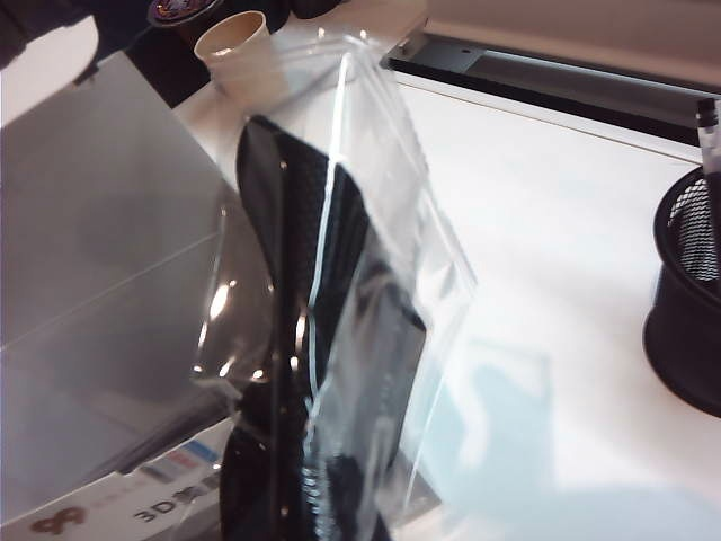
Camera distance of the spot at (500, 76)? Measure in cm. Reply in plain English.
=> Looking through the camera, the spot at (500, 76) is about 48.4 cm away.
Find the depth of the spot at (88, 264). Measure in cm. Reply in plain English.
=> The spot at (88, 264) has a depth from the camera of 18.5 cm.
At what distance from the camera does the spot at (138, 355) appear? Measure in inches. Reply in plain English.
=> The camera sees the spot at (138, 355) at a depth of 8.9 in.
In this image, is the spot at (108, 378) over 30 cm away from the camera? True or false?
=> false
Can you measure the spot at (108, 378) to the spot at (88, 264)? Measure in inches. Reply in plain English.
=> Taking depth into account, the spot at (108, 378) and the spot at (88, 264) are 2.5 in apart.
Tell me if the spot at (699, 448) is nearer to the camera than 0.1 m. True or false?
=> false
